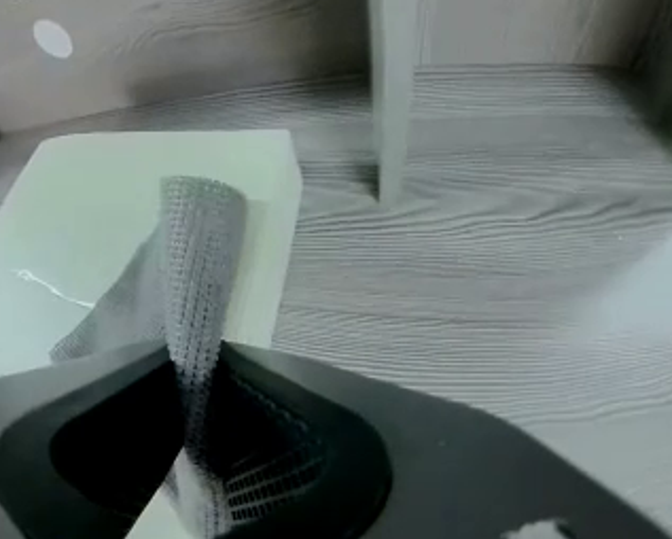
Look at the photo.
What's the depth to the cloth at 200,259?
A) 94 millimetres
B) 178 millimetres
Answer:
A
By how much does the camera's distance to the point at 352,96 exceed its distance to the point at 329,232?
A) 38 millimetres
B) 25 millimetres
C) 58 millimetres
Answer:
A
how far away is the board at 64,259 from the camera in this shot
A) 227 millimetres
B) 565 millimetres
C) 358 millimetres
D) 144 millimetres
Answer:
D
